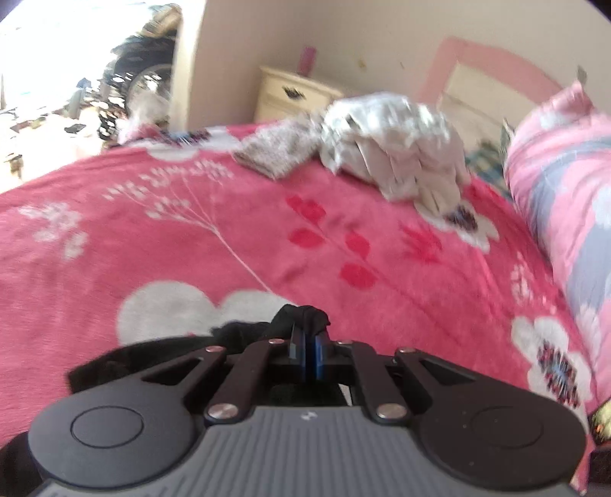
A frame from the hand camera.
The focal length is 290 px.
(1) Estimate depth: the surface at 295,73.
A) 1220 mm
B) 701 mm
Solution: A) 1220 mm
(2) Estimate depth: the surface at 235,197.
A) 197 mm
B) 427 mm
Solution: B) 427 mm
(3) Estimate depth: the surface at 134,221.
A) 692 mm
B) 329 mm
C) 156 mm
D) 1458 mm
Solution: B) 329 mm
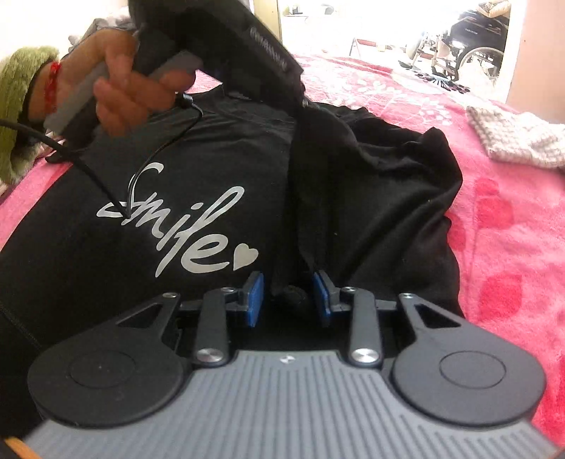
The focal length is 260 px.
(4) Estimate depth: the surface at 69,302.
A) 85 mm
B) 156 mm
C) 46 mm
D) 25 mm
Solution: B) 156 mm
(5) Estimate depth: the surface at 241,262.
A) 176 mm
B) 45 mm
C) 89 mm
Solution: A) 176 mm
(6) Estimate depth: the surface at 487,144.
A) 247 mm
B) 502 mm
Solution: A) 247 mm
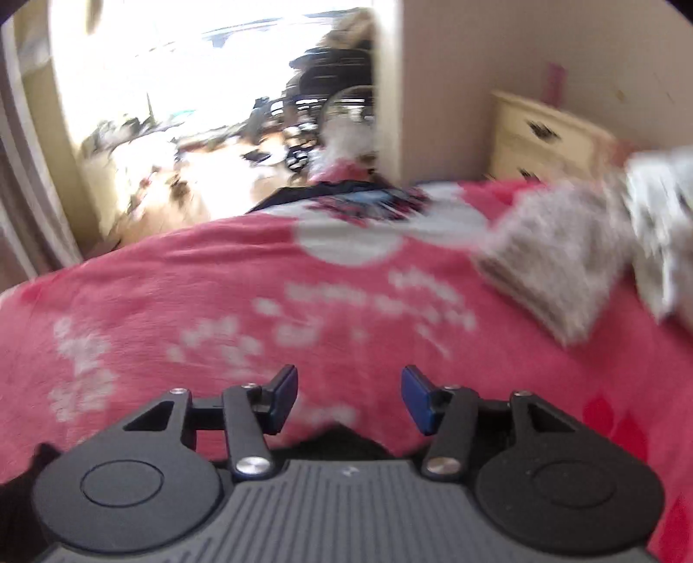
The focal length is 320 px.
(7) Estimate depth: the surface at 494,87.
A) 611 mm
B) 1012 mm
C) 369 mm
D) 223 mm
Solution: B) 1012 mm
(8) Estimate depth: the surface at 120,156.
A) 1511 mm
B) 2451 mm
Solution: A) 1511 mm
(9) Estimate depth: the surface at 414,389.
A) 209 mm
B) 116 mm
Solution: B) 116 mm
